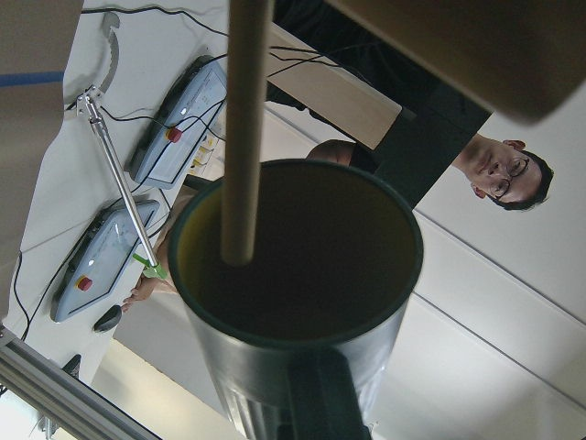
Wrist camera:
The camera is separated from pixel (x=574, y=347) by 2321 mm.
The camera is separated from pixel (x=71, y=23) by 368 mm.
The camera is separated from pixel (x=536, y=336) by 2367 mm.
The camera is separated from pixel (x=383, y=29) by 77 mm.
The camera is separated from pixel (x=271, y=374) by 118 mm.
The camera is separated from pixel (x=37, y=140) by 416 mm.
Between pixel (x=383, y=29) and pixel (x=271, y=374), the distance is 90 mm.
The camera sees pixel (x=535, y=387) at a depth of 2484 mm.
